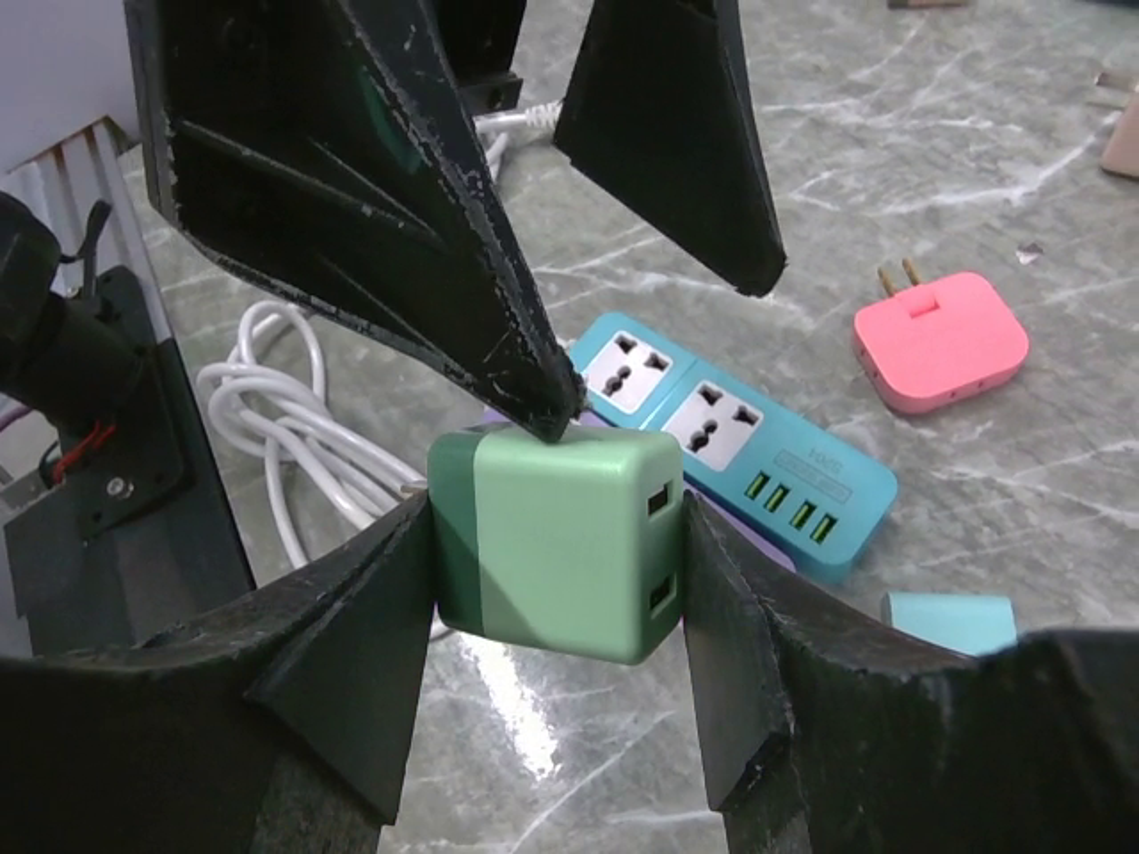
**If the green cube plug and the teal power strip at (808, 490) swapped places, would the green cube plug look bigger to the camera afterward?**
No.

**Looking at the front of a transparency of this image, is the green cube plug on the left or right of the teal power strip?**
Left.

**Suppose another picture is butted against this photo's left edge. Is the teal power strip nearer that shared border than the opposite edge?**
No.

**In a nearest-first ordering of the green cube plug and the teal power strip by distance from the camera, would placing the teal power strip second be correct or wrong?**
Correct.

